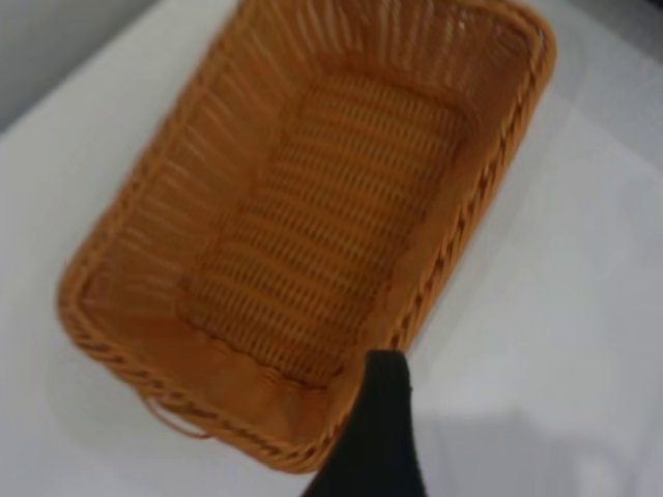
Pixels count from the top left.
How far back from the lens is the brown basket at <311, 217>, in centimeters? 44.4 cm.
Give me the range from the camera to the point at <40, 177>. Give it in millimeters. I'd estimate 499 mm.
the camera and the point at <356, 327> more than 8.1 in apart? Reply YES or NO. YES.
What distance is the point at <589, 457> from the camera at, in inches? Estimated at 15.5 in.
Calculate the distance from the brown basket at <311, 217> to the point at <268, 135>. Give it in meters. About 0.072 m, straight-line.
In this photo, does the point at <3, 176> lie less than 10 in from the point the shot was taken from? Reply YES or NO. NO.
